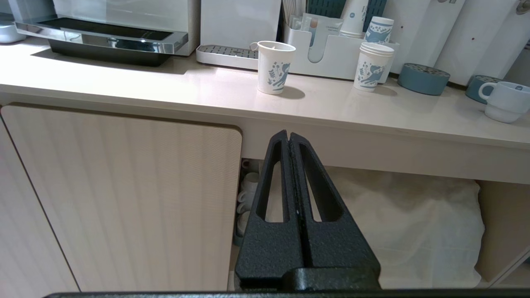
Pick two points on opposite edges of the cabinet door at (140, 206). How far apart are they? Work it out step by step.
True size ~ 40.3 cm
Edge pixels: (38, 196), (232, 216)
Apparent size = sqrt((232 - 38)**2 + (216 - 196)**2) = 195 px
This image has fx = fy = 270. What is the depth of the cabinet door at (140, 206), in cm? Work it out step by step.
Distance = focal length * true size / apparent size = 270 * 40.3 / 195 = 55.8 cm
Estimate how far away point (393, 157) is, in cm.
54.6
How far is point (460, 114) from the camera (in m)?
0.618
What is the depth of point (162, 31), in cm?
63.7
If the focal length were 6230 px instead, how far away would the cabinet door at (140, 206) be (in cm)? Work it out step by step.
Distance = focal length * true size / apparent size = 6230 * 40.3 / 195 = 1287.5 cm
